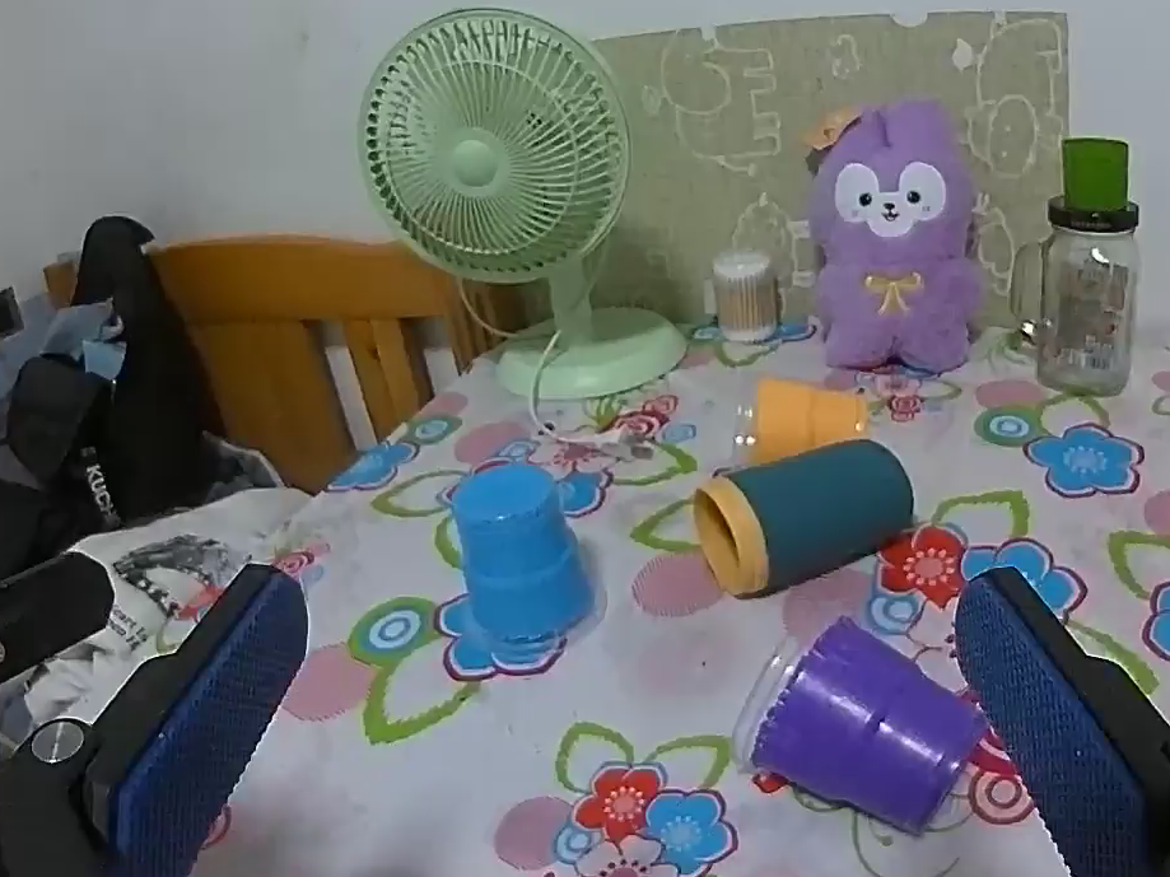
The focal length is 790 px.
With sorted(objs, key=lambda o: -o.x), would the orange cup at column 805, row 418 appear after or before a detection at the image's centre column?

Before

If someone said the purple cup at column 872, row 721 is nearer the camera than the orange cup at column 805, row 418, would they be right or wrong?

Right

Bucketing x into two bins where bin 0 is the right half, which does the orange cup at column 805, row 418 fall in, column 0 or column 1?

Column 0

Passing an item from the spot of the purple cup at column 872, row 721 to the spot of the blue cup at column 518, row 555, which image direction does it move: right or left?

Left

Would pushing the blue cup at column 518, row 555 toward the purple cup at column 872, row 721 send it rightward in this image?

Yes

